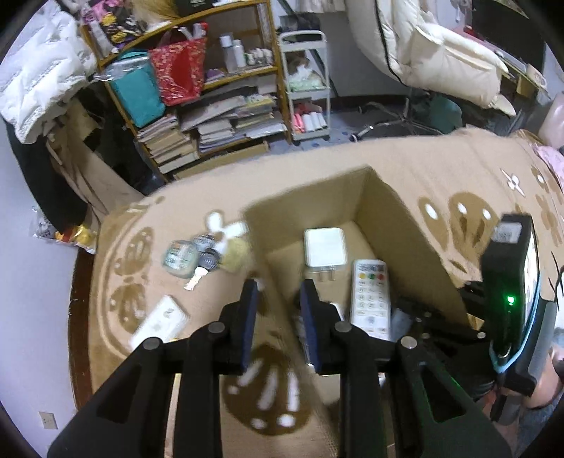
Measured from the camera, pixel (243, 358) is 6.4 cm away.
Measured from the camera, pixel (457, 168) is 33.9 cm away.
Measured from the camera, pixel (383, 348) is 6.6 cm away.
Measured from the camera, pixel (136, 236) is 36.3 cm away.
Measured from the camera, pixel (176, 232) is 34.3 cm away.
